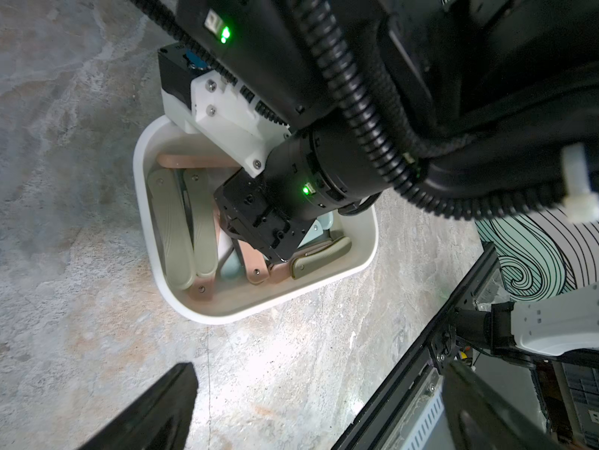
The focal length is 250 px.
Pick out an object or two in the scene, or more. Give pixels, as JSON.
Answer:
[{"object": "white storage box", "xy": [272, 300]}]

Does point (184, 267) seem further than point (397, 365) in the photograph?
No

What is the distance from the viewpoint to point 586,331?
258 millimetres

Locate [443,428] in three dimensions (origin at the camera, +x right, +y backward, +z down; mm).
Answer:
(251, -414, 331)

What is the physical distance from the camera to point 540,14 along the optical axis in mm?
64

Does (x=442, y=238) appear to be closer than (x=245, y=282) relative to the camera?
No

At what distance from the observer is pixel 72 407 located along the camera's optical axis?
19.6 centimetres

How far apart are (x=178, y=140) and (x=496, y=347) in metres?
0.531

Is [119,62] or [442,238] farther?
[442,238]

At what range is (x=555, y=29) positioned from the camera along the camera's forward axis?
0.204 ft

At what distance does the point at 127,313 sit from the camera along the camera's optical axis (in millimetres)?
222

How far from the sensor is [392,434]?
1.145 feet

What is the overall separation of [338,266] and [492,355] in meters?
0.339

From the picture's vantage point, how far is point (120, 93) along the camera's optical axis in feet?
0.811

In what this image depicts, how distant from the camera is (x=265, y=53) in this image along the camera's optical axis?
0.095 m

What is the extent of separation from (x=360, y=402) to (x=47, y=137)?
0.424 metres

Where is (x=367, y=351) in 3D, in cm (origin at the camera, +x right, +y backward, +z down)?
(9.9, -35.5, 17.2)

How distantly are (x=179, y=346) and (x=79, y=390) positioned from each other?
69 millimetres
